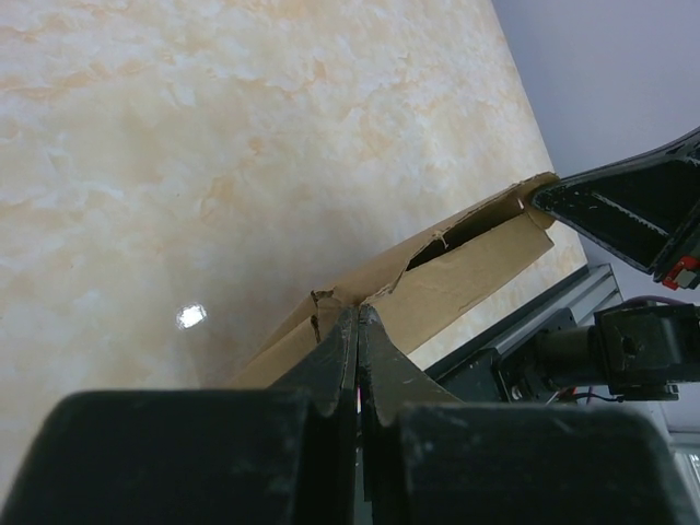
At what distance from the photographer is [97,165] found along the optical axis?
0.238m

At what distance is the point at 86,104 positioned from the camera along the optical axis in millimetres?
242

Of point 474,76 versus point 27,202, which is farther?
point 474,76

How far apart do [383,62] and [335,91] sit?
0.091 meters

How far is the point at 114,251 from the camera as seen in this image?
0.762 ft

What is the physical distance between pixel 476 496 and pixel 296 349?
141 mm

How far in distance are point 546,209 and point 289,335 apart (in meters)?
0.189

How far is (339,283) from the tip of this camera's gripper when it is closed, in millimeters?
18

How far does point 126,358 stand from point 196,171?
0.122 metres

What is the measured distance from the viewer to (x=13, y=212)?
20.7 centimetres

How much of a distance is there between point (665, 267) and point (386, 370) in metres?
0.211

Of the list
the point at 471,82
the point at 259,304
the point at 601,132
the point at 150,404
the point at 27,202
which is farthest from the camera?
the point at 601,132

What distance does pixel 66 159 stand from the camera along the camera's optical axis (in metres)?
0.228

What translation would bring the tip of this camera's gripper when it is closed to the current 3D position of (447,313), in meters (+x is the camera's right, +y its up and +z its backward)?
(0.040, -0.003, -0.039)

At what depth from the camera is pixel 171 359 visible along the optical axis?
238 mm

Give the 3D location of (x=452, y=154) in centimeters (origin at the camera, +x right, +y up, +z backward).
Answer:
(10.9, 12.2, -47.9)

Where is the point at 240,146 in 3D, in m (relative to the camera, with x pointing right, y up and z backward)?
(-0.082, 0.083, -0.301)

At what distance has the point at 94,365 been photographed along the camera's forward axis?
0.700ft

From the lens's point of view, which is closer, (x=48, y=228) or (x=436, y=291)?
(x=436, y=291)

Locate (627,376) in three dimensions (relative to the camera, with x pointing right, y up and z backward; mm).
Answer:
(243, -102, -378)

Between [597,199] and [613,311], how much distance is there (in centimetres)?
20.2

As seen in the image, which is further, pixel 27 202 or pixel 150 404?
pixel 27 202

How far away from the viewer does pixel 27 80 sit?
0.225 meters

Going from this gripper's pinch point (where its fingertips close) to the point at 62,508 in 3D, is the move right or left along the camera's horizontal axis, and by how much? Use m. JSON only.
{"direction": "left", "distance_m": 0.021}

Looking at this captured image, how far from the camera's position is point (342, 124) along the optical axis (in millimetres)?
376

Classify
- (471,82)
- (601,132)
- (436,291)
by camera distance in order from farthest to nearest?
(601,132), (471,82), (436,291)

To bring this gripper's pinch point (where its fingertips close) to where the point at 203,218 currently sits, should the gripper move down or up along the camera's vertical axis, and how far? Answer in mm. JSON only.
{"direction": "up", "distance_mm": 48}
